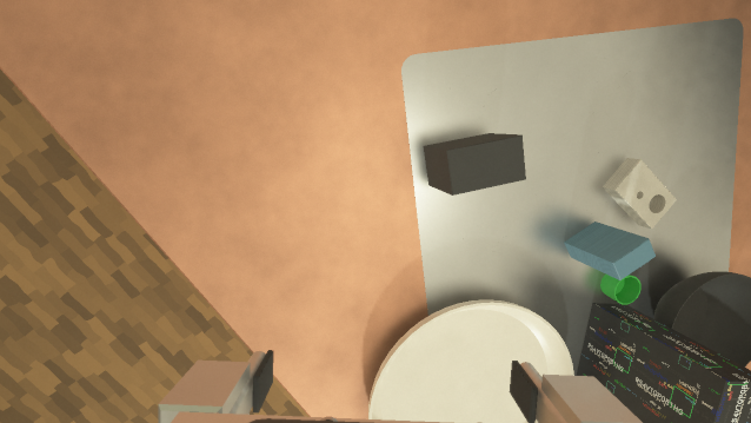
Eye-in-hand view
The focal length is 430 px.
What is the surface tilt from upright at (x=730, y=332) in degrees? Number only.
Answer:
33
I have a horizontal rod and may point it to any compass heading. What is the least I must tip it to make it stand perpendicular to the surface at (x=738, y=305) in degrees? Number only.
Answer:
32
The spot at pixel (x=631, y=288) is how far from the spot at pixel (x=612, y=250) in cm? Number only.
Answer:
10.7
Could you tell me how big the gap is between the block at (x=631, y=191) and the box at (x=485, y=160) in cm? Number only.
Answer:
13.4
